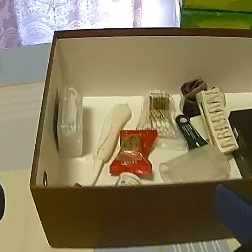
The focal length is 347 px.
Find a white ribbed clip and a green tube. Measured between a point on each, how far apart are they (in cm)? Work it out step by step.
White ribbed clip: pixel (218, 120), depth: about 42.5 cm
Green tube: pixel (190, 132), depth: about 44.5 cm
Offset across the image: about 3.6 cm
Depth offset = 44.5 - 42.5 = 2.0 cm
Total distance = sqrt(offset across the image^2 + depth offset^2) = sqrt(3.6^2 + 2.0^2) = 4.1 cm
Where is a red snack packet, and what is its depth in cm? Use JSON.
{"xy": [134, 151], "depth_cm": 41.4}
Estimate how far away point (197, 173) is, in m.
0.404
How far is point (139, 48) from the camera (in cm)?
46.9
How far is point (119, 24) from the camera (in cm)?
154.9
